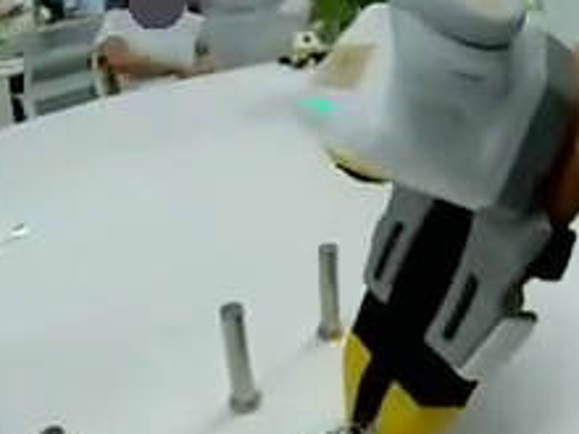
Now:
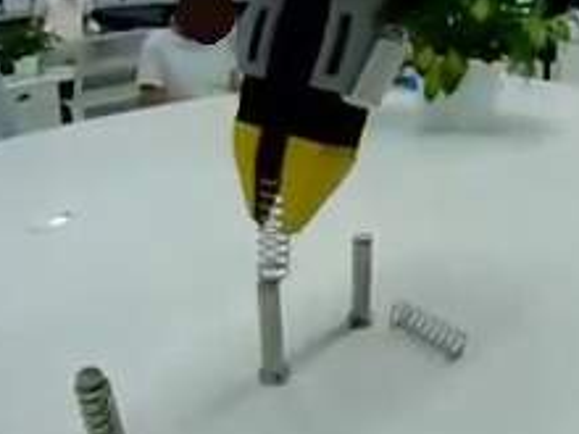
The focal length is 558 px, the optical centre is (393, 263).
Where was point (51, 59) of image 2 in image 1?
[1, 52]
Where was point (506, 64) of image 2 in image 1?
hidden
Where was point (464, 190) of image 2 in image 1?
hidden
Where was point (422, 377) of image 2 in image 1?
hidden
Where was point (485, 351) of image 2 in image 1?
hidden
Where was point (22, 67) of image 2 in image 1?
out of view
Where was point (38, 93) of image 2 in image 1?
out of view
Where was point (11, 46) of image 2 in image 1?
out of view
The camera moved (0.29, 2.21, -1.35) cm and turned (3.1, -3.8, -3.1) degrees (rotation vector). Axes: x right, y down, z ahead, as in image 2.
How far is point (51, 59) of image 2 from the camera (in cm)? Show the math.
Same point in image 1: (1, 52)
Lens distortion: too large to triangulate
Depth by eye ≈ 294.8 cm
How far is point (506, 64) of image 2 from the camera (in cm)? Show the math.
Same point in image 1: hidden, so can't triangulate
Depth by eye ≈ 88.2 cm
